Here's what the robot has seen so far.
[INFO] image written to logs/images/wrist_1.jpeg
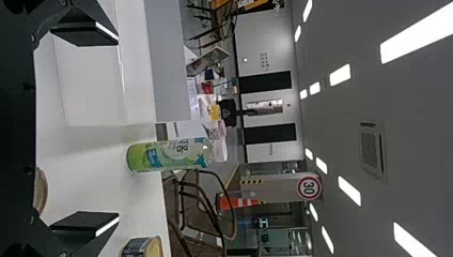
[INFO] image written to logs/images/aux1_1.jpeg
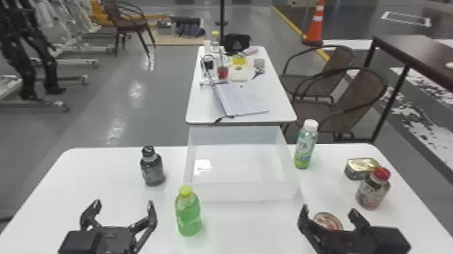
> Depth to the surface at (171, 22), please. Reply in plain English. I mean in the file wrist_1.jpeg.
It's about 54.4 cm away.
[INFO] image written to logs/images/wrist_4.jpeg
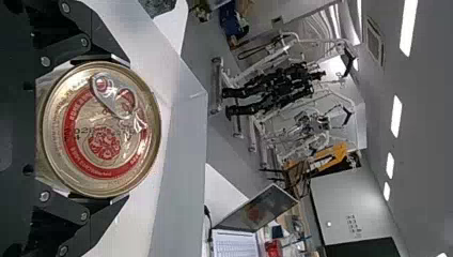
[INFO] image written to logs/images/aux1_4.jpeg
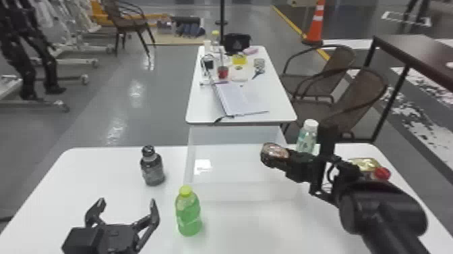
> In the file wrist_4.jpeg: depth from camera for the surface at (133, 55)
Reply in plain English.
37.5 cm.
